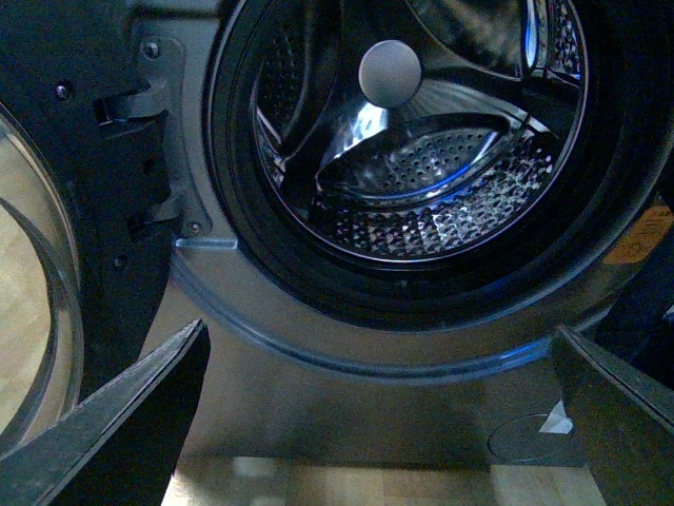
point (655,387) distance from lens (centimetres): 8
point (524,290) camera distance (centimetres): 46
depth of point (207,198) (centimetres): 38
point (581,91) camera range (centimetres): 40
